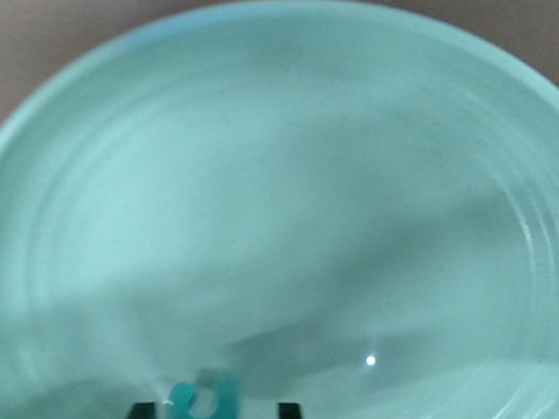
Looking at this photo, what's the depth of point (x=204, y=259)? Reply in plain English.
Approximately 15.1 centimeters.
Could you estimate how far point (x=220, y=154) is from the camera? Reply in plain English.
Its depth is about 13.9 centimeters.
Please give distance of point (x=502, y=275) from point (x=204, y=130). Reply in plain English.
9.8 centimeters
Report the depth value at point (x=502, y=275). Reply in plain English.
It's 15.3 centimeters away.
Please determine whether point (x=480, y=237) is closer to the camera than point (x=351, y=26). Return a boolean.
false
Depth to point (x=300, y=116), please. Reply in plain English.
The depth is 13.4 centimeters.
what's the real distance point (x=204, y=259) to point (x=480, y=237)
Reply in plain English.
Just about 8.2 centimeters.
how far away is point (x=300, y=116) from point (x=220, y=154)
Reply in plain English.
About 2.4 centimeters.
